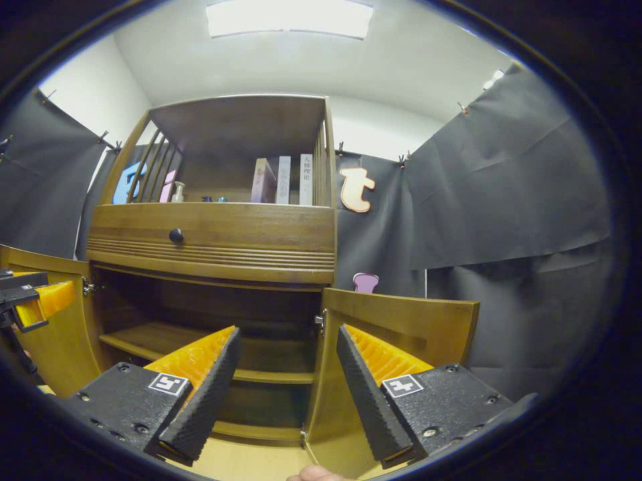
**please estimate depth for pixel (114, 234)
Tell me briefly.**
About 0.265 meters.

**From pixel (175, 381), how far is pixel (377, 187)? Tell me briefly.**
About 1.081 meters, straight-line.

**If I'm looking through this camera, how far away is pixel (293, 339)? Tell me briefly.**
0.557 meters, roughly.

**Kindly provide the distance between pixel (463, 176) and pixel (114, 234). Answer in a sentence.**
It's about 1.084 meters.

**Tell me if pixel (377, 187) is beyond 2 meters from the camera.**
no

